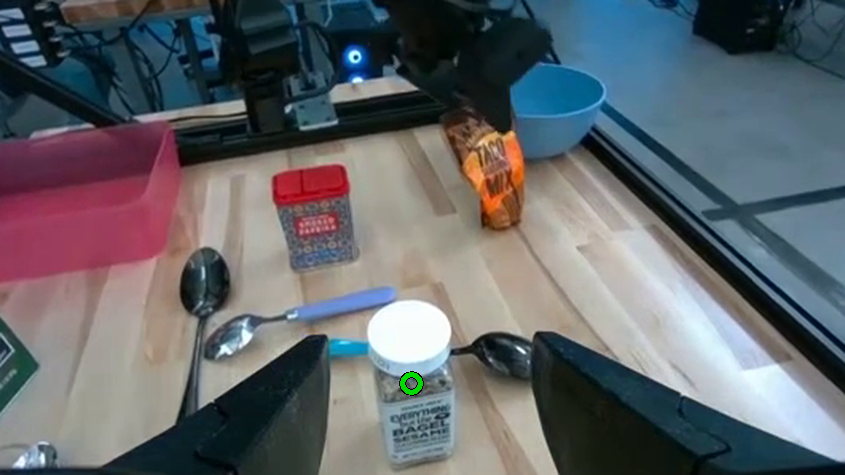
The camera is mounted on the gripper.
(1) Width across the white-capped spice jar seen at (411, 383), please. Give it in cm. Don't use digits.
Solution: four centimetres
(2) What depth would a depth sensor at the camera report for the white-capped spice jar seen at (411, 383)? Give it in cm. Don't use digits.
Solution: twenty-eight centimetres
